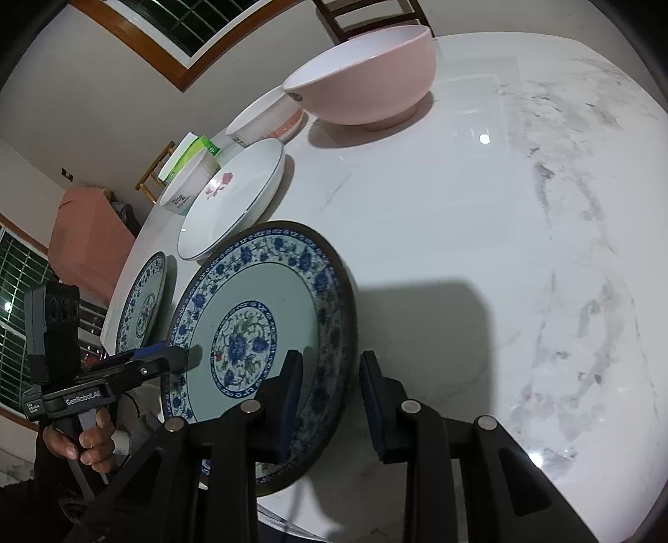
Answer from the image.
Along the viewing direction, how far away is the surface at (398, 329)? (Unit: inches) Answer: Somewhere near 5.0 in.
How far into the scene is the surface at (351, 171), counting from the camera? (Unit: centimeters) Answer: About 20.3 cm.
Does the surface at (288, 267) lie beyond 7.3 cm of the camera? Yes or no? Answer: Yes.
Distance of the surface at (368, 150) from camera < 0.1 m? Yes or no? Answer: No.
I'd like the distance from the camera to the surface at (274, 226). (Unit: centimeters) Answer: Looks like 18.4 cm.
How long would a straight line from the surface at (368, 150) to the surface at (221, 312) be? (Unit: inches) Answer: They're about 7.5 in apart.
